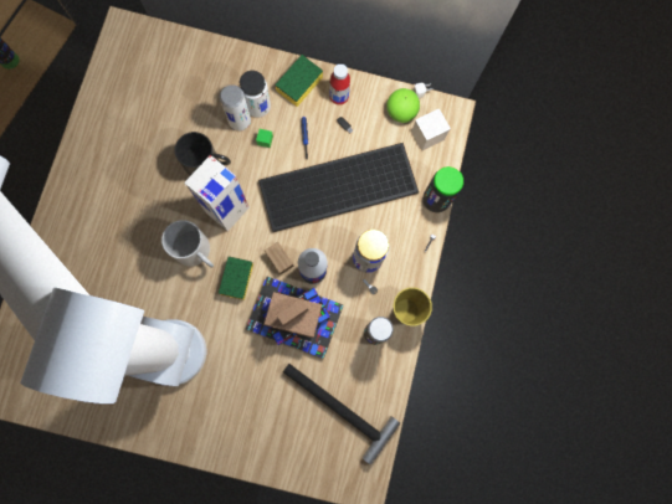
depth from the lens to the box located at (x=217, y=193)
1.2 meters
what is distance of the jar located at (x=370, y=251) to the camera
1.2 meters
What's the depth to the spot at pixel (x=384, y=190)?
1.4 meters
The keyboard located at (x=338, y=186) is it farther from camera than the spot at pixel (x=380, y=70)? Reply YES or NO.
NO
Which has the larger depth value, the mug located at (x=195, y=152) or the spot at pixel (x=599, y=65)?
the spot at pixel (x=599, y=65)
